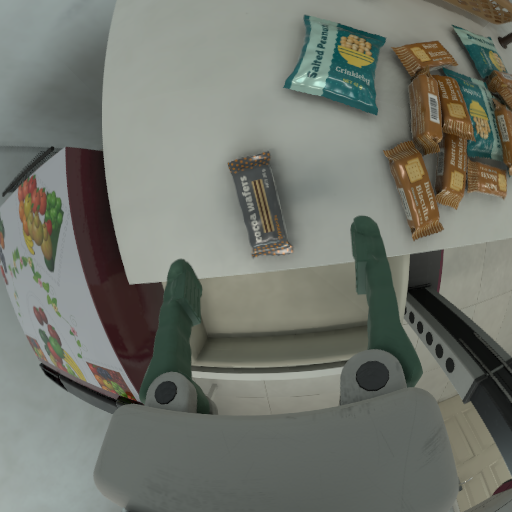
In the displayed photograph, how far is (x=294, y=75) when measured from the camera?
0.179 metres

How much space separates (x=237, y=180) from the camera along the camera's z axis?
0.699 feet

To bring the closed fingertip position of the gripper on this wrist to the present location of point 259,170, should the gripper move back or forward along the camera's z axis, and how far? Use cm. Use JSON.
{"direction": "forward", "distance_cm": 7.3}

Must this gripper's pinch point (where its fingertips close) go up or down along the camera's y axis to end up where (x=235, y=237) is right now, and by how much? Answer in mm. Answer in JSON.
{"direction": "up", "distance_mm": 22}

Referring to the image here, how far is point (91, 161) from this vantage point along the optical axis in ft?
0.843

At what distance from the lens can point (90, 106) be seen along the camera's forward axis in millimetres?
623

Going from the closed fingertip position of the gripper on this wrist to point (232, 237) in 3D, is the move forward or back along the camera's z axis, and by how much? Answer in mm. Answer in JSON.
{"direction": "forward", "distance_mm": 123}

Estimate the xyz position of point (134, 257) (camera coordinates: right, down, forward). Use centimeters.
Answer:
(-17.8, 0.2, 28.7)

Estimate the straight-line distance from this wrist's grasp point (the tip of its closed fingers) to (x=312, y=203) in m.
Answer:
0.127

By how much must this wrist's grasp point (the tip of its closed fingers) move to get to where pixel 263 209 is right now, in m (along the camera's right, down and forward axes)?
(-0.001, -0.047, 0.082)

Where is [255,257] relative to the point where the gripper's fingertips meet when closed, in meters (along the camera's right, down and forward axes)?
(-0.010, 0.001, 0.125)

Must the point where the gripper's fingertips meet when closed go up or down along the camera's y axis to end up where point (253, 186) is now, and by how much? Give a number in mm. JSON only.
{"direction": "up", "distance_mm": 70}

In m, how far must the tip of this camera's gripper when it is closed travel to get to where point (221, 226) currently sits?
0.135

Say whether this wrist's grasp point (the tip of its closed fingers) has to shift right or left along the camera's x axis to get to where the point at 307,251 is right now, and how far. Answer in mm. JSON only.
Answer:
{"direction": "right", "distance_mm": 51}

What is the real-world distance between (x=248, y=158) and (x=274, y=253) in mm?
108

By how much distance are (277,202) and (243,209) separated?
36 millimetres

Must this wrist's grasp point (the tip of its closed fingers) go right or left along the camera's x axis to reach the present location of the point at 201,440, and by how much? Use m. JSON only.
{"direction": "left", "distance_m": 0.021}

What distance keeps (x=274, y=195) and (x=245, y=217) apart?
1.47 inches

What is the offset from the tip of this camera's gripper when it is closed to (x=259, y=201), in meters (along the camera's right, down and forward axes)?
(-0.005, -0.055, 0.080)

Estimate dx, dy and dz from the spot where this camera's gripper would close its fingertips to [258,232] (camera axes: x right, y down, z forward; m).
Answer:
(-0.006, -0.025, 0.090)
